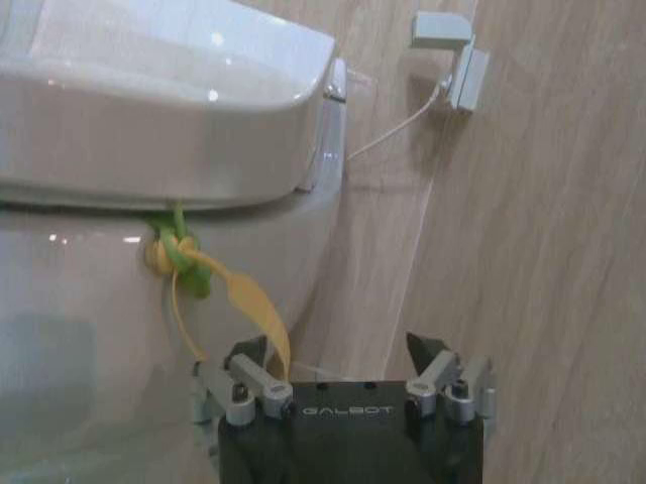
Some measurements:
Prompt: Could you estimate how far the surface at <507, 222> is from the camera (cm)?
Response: About 47.1 centimeters.

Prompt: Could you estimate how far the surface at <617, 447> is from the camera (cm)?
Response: About 25.4 centimeters.

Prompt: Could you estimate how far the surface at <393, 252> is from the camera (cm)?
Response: About 75.7 centimeters.

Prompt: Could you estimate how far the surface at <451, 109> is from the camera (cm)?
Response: About 72.5 centimeters.

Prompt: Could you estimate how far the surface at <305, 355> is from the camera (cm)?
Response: About 78.2 centimeters.

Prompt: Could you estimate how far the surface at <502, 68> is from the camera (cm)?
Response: About 57.8 centimeters.

